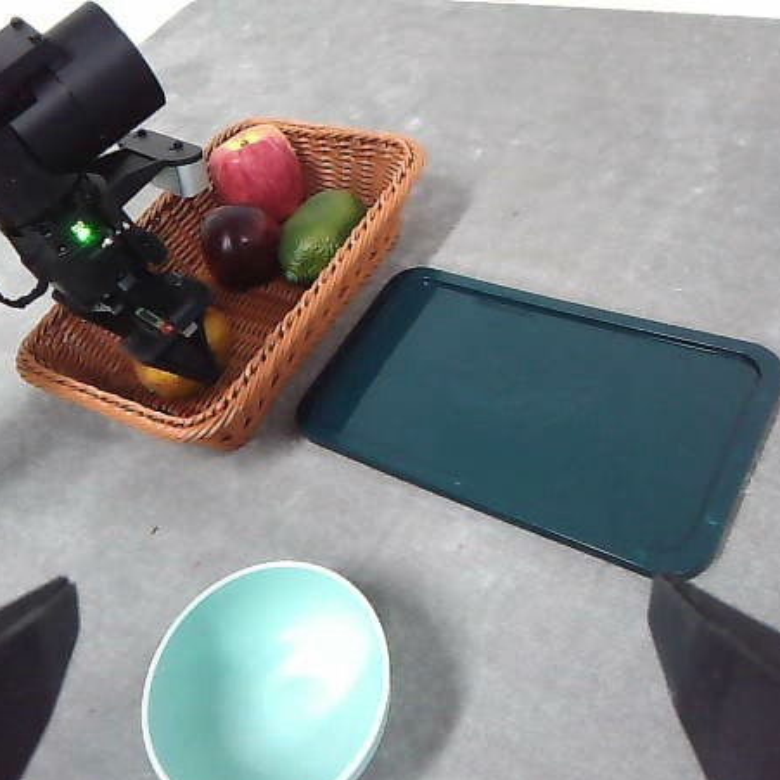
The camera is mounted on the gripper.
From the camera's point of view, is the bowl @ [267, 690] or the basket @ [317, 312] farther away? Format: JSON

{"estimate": "basket"}

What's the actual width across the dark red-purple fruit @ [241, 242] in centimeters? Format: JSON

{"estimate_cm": 5.3}

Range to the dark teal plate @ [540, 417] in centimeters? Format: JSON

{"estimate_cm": 47.1}

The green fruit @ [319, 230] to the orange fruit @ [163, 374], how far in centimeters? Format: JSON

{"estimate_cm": 14.6}

